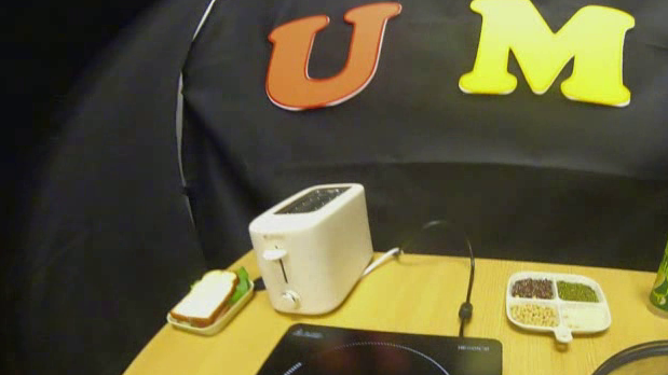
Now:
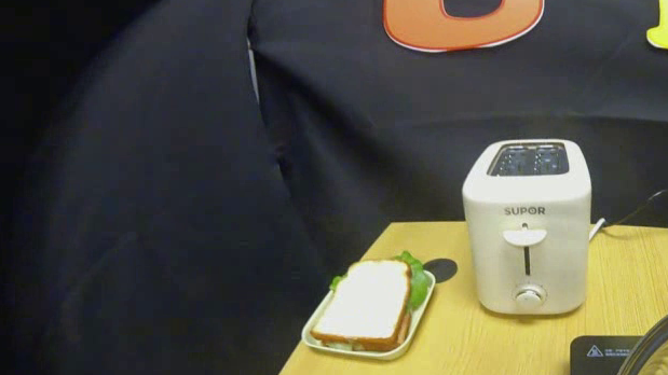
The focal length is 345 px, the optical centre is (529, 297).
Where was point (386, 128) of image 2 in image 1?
[260, 171]
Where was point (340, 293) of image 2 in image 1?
[194, 292]
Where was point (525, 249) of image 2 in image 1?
[279, 264]
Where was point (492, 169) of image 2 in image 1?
[283, 208]
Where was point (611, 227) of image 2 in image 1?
[404, 256]
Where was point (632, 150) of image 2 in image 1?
[441, 189]
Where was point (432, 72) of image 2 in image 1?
[292, 127]
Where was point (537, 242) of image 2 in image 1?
[280, 259]
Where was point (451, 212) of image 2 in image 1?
hidden
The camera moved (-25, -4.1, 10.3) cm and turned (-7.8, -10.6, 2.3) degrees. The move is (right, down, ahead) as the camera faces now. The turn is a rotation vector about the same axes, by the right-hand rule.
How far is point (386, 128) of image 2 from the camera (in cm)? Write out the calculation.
Match in image 1: (260, 171)
Lens distortion: too large to triangulate
Depth by eye ≈ 47.9 cm
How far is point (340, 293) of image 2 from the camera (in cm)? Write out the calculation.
Match in image 1: (194, 292)
Lens distortion: too large to triangulate
Depth by eye ≈ 34.1 cm
